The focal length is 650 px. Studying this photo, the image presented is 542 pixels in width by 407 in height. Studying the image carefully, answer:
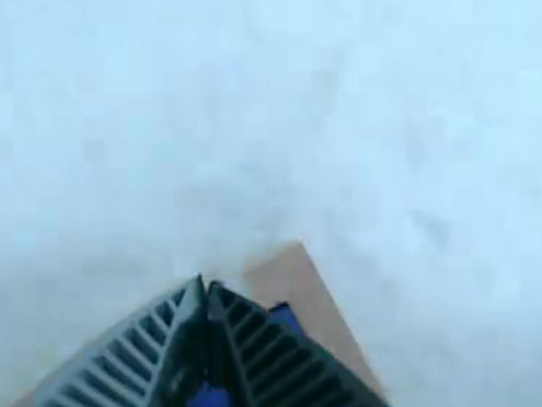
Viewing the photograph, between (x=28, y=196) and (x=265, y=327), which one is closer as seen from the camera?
(x=265, y=327)

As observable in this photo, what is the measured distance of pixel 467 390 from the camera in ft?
0.50

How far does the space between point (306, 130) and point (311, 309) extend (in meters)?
0.04

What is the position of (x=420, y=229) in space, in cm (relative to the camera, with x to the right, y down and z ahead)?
(3.4, 0.6, 15.0)

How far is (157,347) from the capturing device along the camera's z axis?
0.10 metres

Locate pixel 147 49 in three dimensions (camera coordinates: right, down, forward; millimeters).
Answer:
(-27, -34, 140)

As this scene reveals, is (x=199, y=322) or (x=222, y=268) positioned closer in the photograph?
(x=199, y=322)

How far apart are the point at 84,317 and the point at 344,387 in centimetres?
6.5

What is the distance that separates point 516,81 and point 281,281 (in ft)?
0.24

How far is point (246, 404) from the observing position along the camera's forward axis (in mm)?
98

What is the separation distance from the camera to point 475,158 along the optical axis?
0.15 meters

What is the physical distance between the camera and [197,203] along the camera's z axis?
0.14m

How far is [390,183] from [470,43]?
38 mm

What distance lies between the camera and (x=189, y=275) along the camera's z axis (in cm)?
14.2

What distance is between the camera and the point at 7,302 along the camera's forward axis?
136 millimetres

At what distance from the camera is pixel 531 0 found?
154 mm

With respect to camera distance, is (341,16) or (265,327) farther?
(341,16)

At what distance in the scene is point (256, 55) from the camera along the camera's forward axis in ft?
0.47

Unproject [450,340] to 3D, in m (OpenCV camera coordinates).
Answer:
(0.041, 0.031, 0.151)

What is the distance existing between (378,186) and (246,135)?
0.106 feet
